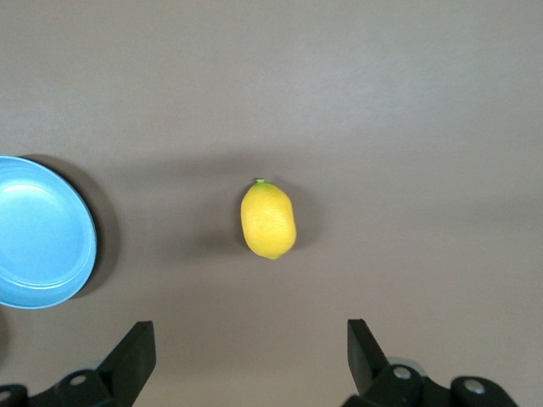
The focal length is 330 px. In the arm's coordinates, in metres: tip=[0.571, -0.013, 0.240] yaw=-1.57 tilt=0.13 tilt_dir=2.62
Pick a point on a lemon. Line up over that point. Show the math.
Lemon: pixel (268, 225)
Where the gripper would land: (272, 221)
Offset right in the image ≈ -0.005 m
Offset up in the image ≈ -0.004 m
Image right, in the arm's axes = (cos(yaw), sin(yaw)) = (cos(-1.57), sin(-1.57)) = (0.001, -1.000)
Image up, in the arm's axes = (-sin(yaw), cos(yaw)) = (1.000, 0.001)
Move = offset right × image right + offset up × image up = -0.005 × (0.001, -1.000) + (-0.004) × (1.000, 0.001) = (-0.004, 0.005) m
Goal = tip + move = (0.571, -0.013) + (-0.004, 0.005) = (0.567, -0.008) m
Length of the move = √((-0.004)² + 0.005²) = 0.006 m
Lined up before moving (within 0.02 m)? 0.006 < 0.02, so yes
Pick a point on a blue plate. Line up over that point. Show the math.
Blue plate: pixel (47, 232)
Where the gripper would land: (272, 221)
Offset right in the image ≈ -0.290 m
Offset up in the image ≈ -0.031 m
Image right, in the arm's axes = (cos(yaw), sin(yaw)) = (cos(-1.57), sin(-1.57)) = (0.001, -1.000)
Image up, in the arm's axes = (-sin(yaw), cos(yaw)) = (1.000, 0.001)
Move = offset right × image right + offset up × image up = -0.290 × (0.001, -1.000) + (-0.031) × (1.000, 0.001) = (-0.031, 0.290) m
Goal = tip + move = (0.571, -0.013) + (-0.031, 0.290) = (0.540, 0.277) m
Length of the move = √((-0.031)² + 0.290²) = 0.292 m
Lined up before moving (within 0.02 m)? 0.292 ≥ 0.02, so no
